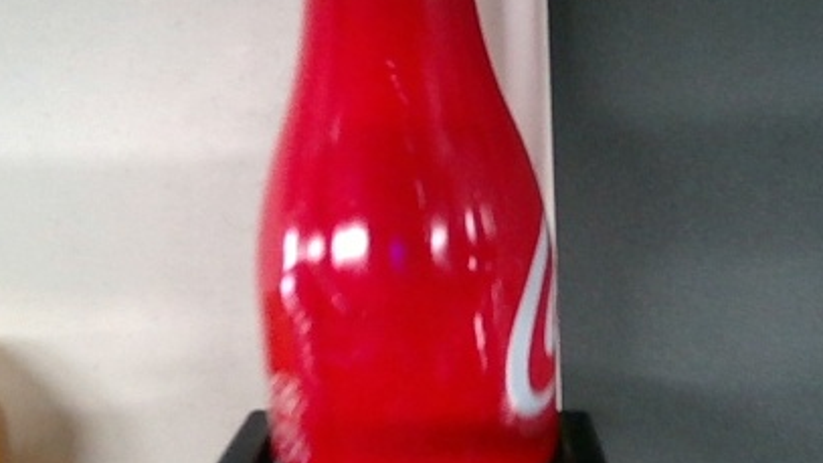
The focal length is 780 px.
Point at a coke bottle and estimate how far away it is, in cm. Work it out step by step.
Location: (405, 241)
Endpoints: (265, 201), (538, 192)
Span in pixels = √((538 − 265)² + (201 − 192)²) = 273 px
True span ≈ 4.2 cm
Depth = focal length × true span / span in pixels = 780 × 4.2 / 273 = 12.0 cm
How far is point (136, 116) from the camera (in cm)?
18.0
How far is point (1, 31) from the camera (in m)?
0.179
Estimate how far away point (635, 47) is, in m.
0.172
